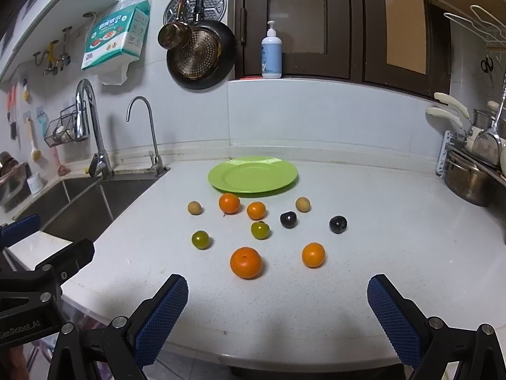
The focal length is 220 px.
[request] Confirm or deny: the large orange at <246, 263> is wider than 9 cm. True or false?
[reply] false
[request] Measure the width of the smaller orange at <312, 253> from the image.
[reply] 3.1 cm
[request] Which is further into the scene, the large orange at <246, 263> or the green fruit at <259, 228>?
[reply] the green fruit
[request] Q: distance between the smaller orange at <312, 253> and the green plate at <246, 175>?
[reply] 32.0 cm
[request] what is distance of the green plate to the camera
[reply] 53.6 cm
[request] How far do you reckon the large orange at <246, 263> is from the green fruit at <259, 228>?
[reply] 8.3 cm
